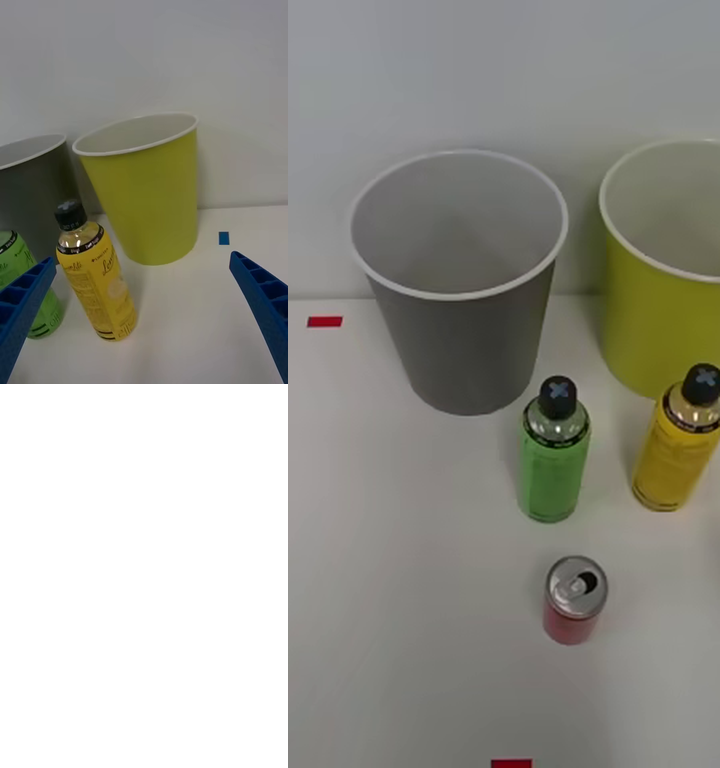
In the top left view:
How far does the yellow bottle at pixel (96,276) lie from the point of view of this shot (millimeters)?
I'd say 261 mm.

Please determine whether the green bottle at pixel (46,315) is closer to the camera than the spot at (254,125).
yes

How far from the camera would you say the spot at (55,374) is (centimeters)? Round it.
It's roughly 30 cm from the lens.

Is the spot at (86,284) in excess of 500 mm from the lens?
no

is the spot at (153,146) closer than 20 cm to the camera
no

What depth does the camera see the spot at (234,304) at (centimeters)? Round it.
It's 34 cm away.

